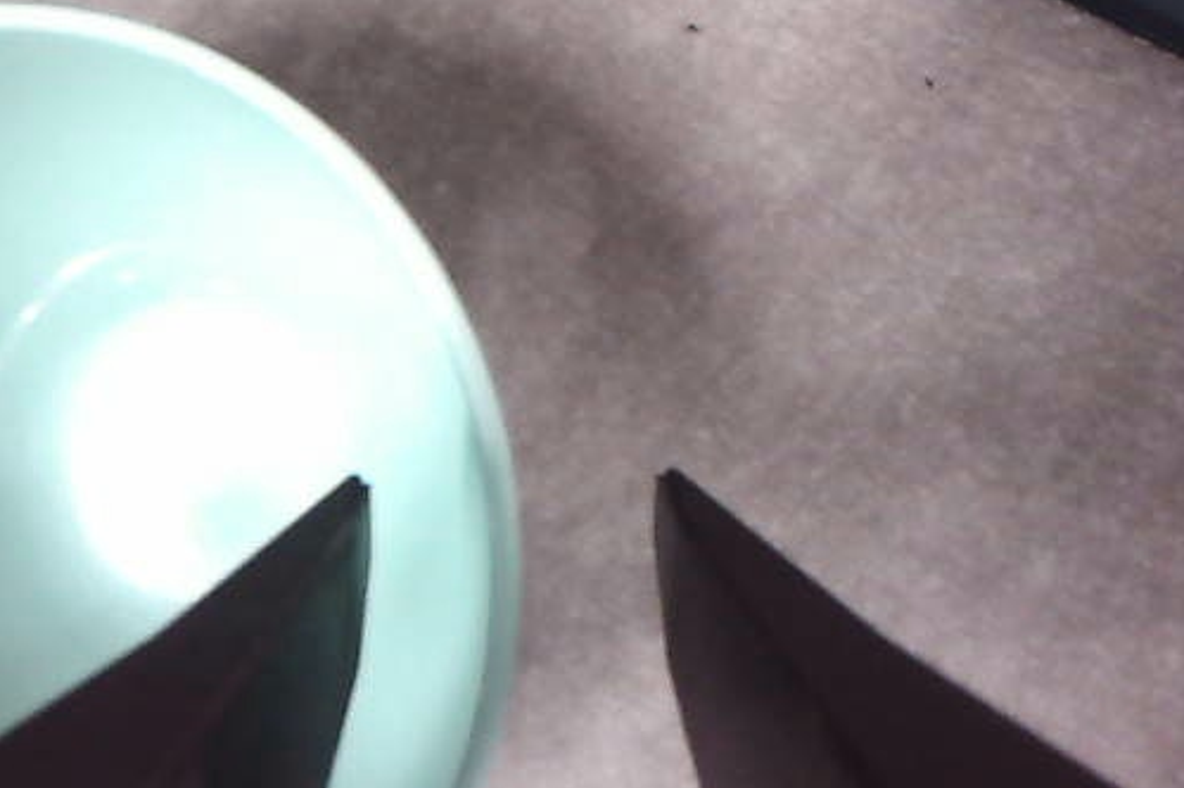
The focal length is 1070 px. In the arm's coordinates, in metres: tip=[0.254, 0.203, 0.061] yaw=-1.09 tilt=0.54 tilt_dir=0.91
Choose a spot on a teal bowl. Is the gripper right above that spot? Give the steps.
Teal bowl: at (79, 309)
Spot straight below the gripper: (516, 510)
Gap right in the picture ≈ -0.073 m
Gap up in the picture ≈ 0.025 m
Picture right, in the arm's axes = (cos(yaw), sin(yaw)) = (cos(-1.09), sin(-1.09)) = (0.462, -0.887)
Picture up, in the arm's axes = (-sin(yaw), cos(yaw)) = (0.887, 0.462)
Move = gap right × picture right + gap up × picture up = -0.073 × (0.462, -0.887) + 0.025 × (0.887, 0.462) = (-0.012, 0.076) m
New position = tip + move = (0.254, 0.203) + (-0.012, 0.076) = (0.242, 0.279) m
Distance to move = √((-0.012)² + 0.076²) = 0.077 m
Lined up (within 0.02 m)? 0.077 ≥ 0.02, so no
